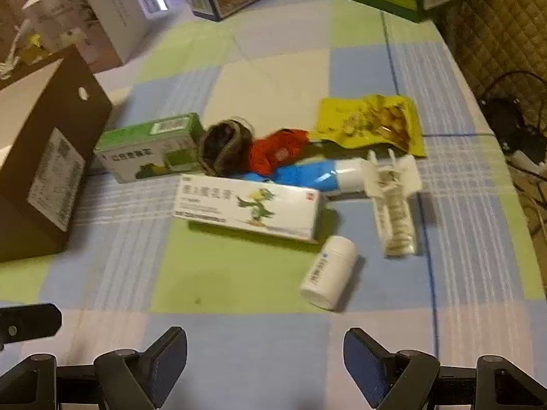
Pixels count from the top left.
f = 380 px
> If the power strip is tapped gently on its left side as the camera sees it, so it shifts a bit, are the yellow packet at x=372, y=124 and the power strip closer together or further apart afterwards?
Further apart.
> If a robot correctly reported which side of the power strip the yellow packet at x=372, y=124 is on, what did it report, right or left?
Left.
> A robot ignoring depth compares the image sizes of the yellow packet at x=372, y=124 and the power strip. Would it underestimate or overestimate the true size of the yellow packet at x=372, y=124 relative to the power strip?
Overestimate.
